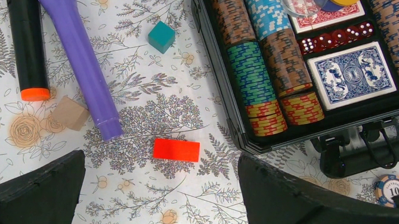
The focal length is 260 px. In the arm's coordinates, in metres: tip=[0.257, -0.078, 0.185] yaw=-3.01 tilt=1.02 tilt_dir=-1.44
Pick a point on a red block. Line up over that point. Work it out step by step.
Red block: at (176, 149)
Where the gripper would land: (160, 159)
Offset right in the picture ≈ 0.020 m
Offset up in the picture ≈ 0.011 m
Picture right, in the arm's axes = (cos(yaw), sin(yaw)) = (cos(-3.01), sin(-3.01)) = (-0.991, -0.131)
Picture up, in the arm's axes = (-sin(yaw), cos(yaw)) = (0.131, -0.991)
Move = offset right * picture right + offset up * picture up = 0.020 * (-0.991, -0.131) + 0.011 * (0.131, -0.991) = (-0.018, -0.014) m
New position = tip + move = (0.257, -0.078) + (-0.018, -0.014) = (0.239, -0.092) m
Length of the move = sqrt((-0.018)^2 + (-0.014)^2) = 0.023 m
Lined up to begin with (within 0.02 m)? 0.023 >= 0.02, so no
